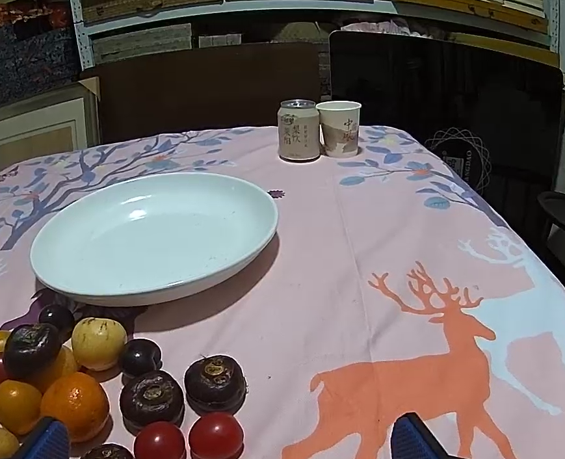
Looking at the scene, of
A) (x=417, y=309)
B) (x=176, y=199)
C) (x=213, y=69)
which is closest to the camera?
(x=417, y=309)

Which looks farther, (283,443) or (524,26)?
(524,26)

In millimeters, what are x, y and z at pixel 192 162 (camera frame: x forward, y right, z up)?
(639, -144, 112)

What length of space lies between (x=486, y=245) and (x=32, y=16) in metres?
1.980

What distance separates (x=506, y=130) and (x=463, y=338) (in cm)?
142.7

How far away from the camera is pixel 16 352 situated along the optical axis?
0.704ft

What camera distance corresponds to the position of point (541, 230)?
155.1 centimetres

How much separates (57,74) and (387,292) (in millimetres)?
1655

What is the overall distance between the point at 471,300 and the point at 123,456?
0.306 metres

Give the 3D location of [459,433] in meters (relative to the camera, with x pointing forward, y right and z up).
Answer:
(0.214, 0.118, -0.123)

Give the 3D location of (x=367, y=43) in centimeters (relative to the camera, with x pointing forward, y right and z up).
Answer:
(127.7, 30.7, 65.6)

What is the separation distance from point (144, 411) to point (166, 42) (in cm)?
148.3

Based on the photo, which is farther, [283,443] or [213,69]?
[213,69]

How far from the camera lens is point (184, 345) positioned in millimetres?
288

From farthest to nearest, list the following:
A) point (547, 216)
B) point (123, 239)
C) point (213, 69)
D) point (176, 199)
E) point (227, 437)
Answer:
1. point (213, 69)
2. point (547, 216)
3. point (176, 199)
4. point (123, 239)
5. point (227, 437)

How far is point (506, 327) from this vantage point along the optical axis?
0.296m

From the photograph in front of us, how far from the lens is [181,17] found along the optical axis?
134.3 cm

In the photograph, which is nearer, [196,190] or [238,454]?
[238,454]

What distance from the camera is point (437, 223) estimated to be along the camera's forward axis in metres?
0.440

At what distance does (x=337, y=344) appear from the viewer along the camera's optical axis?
0.934ft

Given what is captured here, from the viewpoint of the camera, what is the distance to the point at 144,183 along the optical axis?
496 millimetres

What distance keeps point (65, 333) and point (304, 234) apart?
0.258 m

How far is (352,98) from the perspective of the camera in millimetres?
1363
